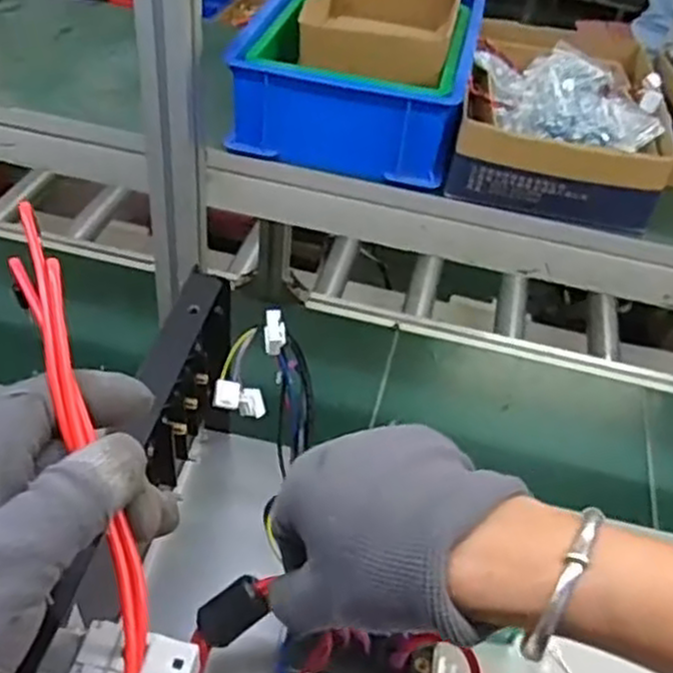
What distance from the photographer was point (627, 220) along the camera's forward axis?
2.090 feet

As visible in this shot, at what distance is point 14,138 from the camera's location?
72.5 cm

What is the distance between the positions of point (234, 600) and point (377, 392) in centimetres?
66.7

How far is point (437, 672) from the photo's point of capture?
0.413m

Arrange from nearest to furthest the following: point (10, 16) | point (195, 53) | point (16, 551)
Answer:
point (16, 551) < point (195, 53) < point (10, 16)

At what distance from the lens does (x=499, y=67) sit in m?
0.732

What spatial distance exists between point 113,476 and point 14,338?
3.110ft

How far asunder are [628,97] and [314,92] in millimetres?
296

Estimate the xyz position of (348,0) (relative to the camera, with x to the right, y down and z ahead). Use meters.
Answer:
(0.011, -0.348, 0.791)

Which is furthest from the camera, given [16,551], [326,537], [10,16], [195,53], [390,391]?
[390,391]

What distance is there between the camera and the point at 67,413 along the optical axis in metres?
0.271

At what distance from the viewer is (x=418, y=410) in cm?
102.3

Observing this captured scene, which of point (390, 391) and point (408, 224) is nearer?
point (408, 224)

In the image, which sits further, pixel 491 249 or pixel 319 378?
pixel 319 378

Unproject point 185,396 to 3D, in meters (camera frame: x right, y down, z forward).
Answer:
(-0.081, 0.032, 0.402)

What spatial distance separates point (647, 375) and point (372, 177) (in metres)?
0.664

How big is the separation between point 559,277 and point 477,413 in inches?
16.34

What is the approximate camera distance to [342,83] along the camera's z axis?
614 mm

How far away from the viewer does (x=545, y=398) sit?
106.3 centimetres

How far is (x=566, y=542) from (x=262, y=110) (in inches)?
18.75

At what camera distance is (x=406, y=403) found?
1024 millimetres

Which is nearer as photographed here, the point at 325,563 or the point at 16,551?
the point at 16,551

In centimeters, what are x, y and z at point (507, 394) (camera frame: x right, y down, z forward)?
(24.0, 8.1, 106.7)
